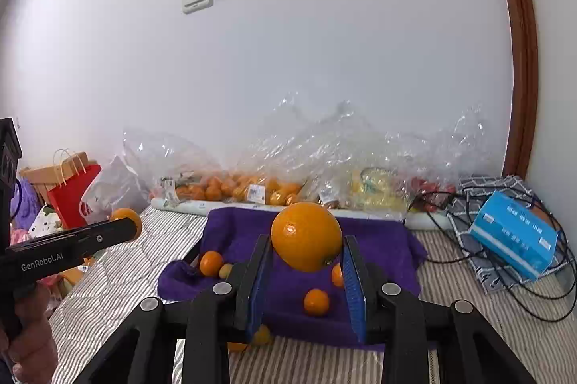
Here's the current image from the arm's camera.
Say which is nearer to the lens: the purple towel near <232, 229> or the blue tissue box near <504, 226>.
The blue tissue box.
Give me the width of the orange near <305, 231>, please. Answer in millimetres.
Around 34 millimetres.
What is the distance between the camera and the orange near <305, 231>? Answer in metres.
Around 0.105 metres.
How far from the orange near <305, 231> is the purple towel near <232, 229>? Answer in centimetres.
Around 36.6 centimetres.
